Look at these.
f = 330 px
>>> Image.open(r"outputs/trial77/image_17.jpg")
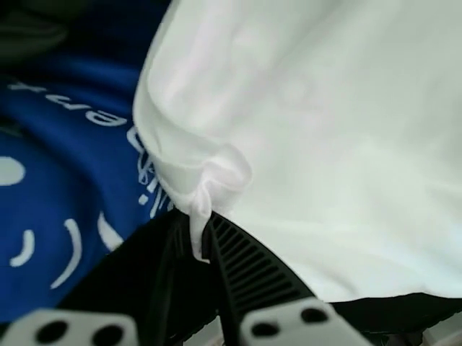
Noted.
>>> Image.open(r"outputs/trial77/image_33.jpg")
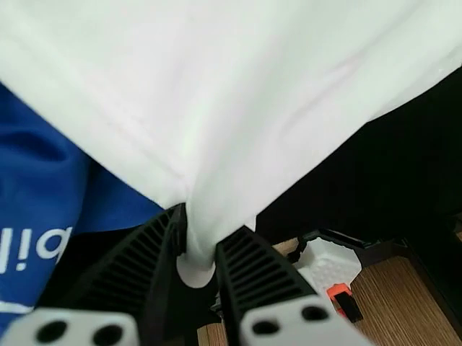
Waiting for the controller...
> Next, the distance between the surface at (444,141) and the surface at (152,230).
17.0 centimeters
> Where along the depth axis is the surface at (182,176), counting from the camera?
14.0 centimeters
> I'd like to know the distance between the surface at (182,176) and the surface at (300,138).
5.4 centimeters
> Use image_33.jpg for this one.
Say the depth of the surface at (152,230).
10.9 centimeters
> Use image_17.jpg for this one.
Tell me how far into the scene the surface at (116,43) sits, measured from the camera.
12.5 centimeters
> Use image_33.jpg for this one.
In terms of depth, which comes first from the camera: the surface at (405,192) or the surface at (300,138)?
the surface at (300,138)
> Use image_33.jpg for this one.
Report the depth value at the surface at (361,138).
17.4 centimeters
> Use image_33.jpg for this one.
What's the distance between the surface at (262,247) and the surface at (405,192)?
15.0 centimeters
